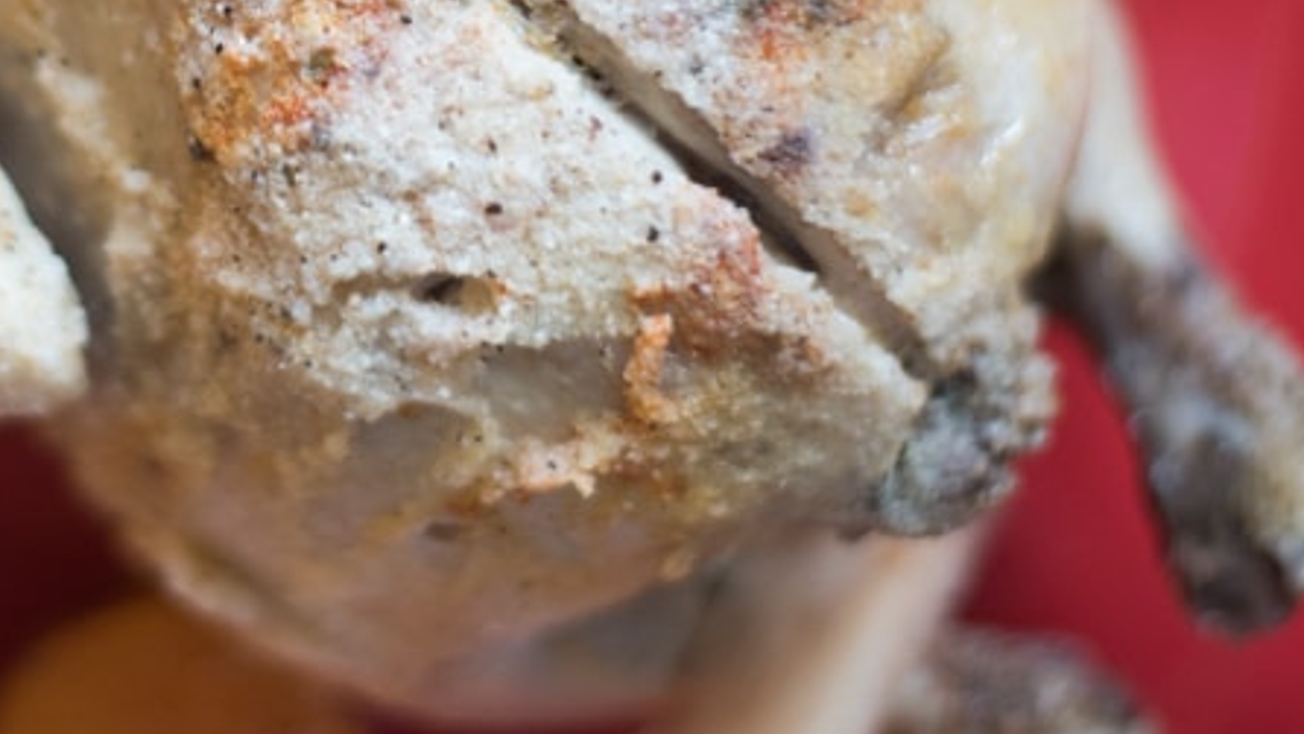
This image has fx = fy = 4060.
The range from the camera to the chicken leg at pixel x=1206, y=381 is 32.2 cm.
